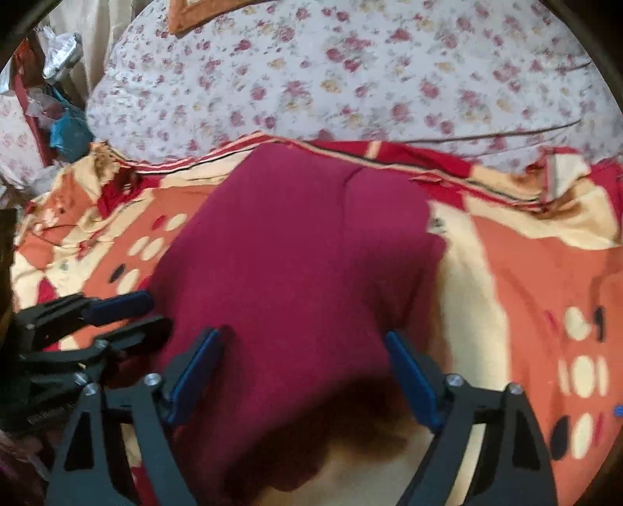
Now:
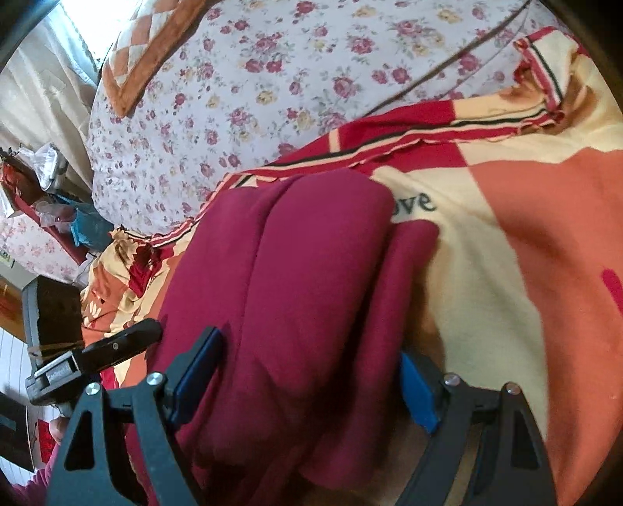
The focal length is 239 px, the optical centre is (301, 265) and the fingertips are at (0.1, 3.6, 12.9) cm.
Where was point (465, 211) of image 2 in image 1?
[464, 241]
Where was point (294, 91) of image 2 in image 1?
[358, 94]
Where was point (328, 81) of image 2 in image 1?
[389, 102]
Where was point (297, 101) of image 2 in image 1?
[357, 102]
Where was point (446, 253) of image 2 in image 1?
[446, 265]
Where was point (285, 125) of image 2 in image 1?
[337, 116]
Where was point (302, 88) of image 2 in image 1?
[366, 95]
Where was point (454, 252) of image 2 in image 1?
[452, 266]
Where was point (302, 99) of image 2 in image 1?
[362, 104]
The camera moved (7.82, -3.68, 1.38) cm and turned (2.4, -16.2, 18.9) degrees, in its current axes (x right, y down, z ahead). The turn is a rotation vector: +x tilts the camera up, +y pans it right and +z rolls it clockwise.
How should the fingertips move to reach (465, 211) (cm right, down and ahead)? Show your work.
In image 1: (464, 241)
Lens distortion: too large to triangulate
Estimated depth: about 12.5 cm
Right of the camera: about 10.6 cm
Down from the camera: about -3.5 cm
Offset = (right, down, depth) - fingertips = (10.6, -3.5, 12.5) - (0.1, 3.6, 12.9) = (10.5, -7.1, -0.4) cm
Is that point where the fingertips would close? no
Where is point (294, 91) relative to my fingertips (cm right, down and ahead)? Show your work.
In image 1: (358, 94)
Lens distortion: large, but it mostly cancels out here
With the camera's turn undone = (358, 94) rotated by (-2.4, 16.2, -18.9) degrees = (369, 76)
Parallax in x = 369 - 294 = 75 px
Pixels from centre = 369 - 301 = 68 px
Depth = (focal length * move right - pixels from centre * move ahead) / parallax = (239 * 7.82 - 68 * 1.38) / 75 = (1868.98 - 93.84) / 75 = 1775.14 / 75 = 23.7 cm
Right of the camera: about -0.8 cm
Down from the camera: about -21.5 cm
Offset = (right, down, depth) - fingertips = (-0.8, -21.5, 23.7) - (0.1, 3.6, 12.9) = (-0.9, -25.1, 10.8) cm
Is that point where the fingertips would close? no
